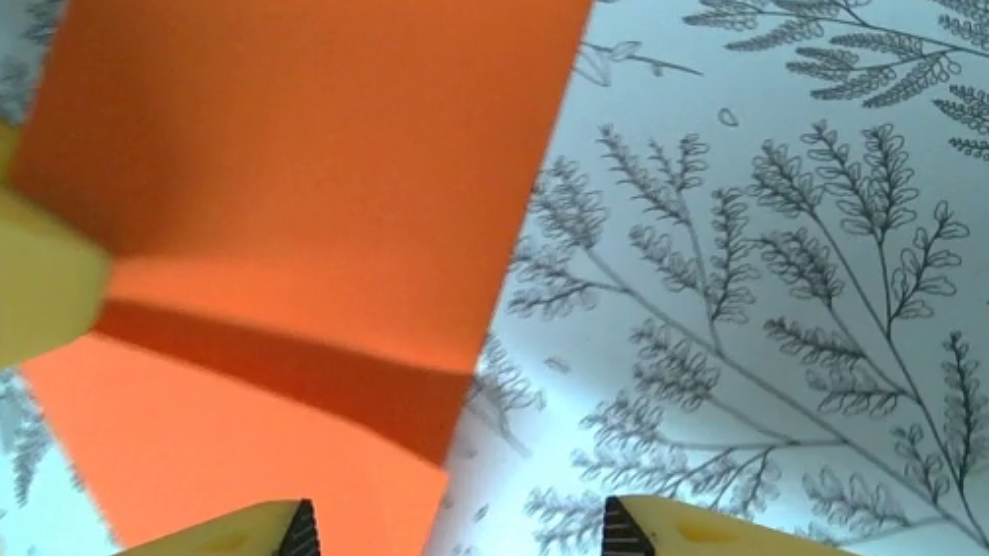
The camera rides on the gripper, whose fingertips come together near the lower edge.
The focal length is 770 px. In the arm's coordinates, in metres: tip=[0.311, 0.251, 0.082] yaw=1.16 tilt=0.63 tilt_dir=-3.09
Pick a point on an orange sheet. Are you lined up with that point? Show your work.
Orange sheet: pixel (309, 107)
Going straight down, the gripper lands at: (561, 451)
Error right in the picture: about -0.046 m
Error up in the picture: about 0.071 m
Picture right, in the arm's axes = (cos(yaw), sin(yaw)) = (cos(1.16), sin(1.16)) = (0.399, 0.917)
Picture up, in the arm's axes = (-sin(yaw), cos(yaw)) = (-0.917, 0.399)
Move = error right * picture right + error up * picture up = -0.046 * (0.399, 0.917) + 0.071 * (-0.917, 0.399) = (-0.083, -0.014) m
Goal = tip + move = (0.311, 0.251) + (-0.083, -0.014) = (0.228, 0.237) m
Distance to move = sqrt((-0.083)^2 + (-0.014)^2) = 0.084 m
Lined up (within 0.02 m)? 0.084 >= 0.02, so no
